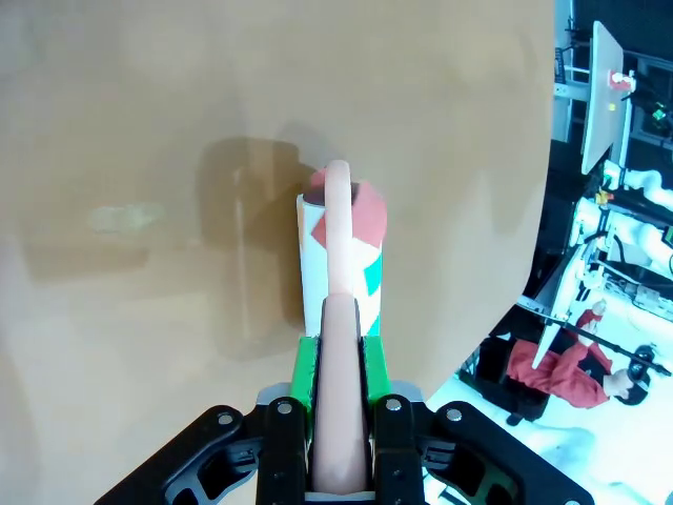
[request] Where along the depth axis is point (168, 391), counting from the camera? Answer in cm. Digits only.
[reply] 18.4
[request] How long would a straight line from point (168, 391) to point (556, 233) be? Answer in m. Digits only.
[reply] 1.587
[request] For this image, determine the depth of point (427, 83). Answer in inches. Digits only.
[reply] 10.2
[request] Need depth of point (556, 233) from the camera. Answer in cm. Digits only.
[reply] 139.9
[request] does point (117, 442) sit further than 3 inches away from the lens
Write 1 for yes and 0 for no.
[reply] 1
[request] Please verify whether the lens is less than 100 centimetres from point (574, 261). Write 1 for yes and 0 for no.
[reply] 0
